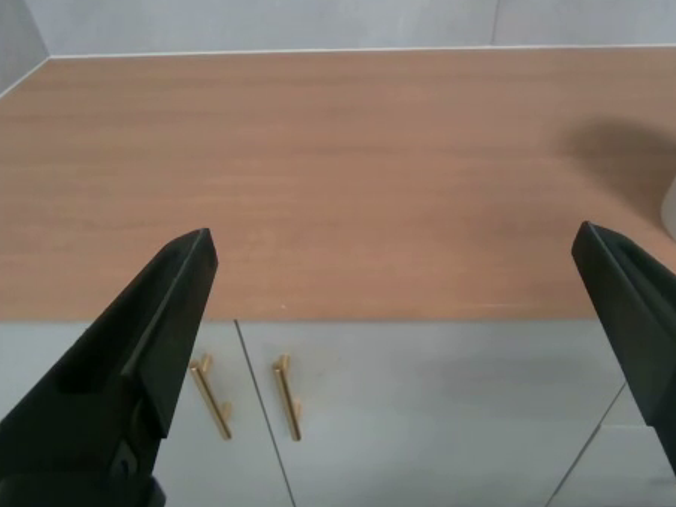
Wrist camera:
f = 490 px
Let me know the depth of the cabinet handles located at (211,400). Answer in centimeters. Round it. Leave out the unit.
53
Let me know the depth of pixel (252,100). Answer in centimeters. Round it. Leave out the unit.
72
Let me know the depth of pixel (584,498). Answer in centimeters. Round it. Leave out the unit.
78
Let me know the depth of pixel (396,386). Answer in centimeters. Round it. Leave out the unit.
52
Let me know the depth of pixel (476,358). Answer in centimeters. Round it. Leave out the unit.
48
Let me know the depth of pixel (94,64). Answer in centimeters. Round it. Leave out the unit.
86
